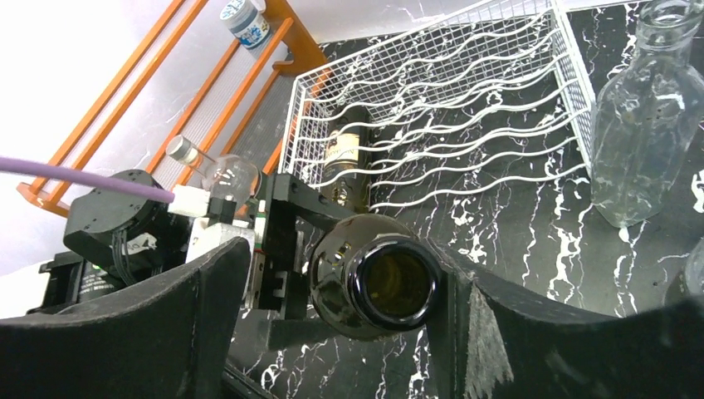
Operator: What is the depth value of the rack at (465, 100) (cm)? Digits only.
Robot: 58.5
Operator: What's the range from the camera to the point at (388, 195) (cm)? Digits only.
Robot: 57.2
Operator: Depth of the point at (462, 76) from the viewer (cm)? Digits only.
Robot: 58.8
